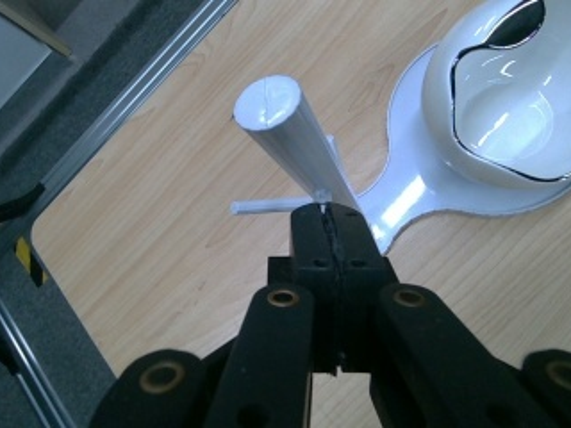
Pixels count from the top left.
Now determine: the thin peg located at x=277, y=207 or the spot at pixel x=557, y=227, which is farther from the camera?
The spot at pixel x=557, y=227.
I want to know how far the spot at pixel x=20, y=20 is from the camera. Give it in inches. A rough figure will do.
Around 44 in.
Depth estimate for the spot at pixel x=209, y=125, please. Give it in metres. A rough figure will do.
Around 0.41 m.
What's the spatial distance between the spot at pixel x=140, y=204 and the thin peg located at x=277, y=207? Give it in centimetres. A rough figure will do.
Around 26 cm.
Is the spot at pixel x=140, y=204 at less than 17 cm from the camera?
No.
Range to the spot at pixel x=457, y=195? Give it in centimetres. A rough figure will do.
Around 32 cm.
